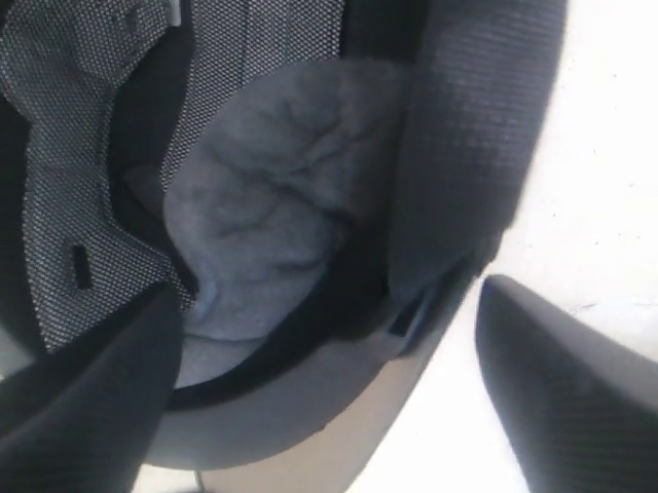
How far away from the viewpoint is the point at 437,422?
260 mm

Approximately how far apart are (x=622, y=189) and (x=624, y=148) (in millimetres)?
17

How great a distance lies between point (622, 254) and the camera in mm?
218

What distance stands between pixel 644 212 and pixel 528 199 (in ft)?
0.146

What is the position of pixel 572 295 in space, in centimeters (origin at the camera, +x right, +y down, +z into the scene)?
(10.9, 3.2, 22.7)

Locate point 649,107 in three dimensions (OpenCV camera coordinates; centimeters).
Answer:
(12.9, -4.7, 20.6)

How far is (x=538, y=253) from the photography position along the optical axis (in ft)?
0.751

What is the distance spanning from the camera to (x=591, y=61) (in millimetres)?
210

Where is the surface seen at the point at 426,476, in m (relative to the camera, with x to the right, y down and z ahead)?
(0.052, 0.132, 0.268)

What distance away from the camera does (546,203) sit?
22.4 cm

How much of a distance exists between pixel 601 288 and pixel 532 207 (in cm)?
4.6

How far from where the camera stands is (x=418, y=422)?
10.32 inches

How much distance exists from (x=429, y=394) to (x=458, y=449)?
0.030m

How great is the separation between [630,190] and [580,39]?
0.066 meters

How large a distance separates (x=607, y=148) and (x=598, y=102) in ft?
0.064

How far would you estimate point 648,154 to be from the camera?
20.8 cm

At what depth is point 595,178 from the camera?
21.6 centimetres

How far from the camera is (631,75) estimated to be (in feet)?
0.675
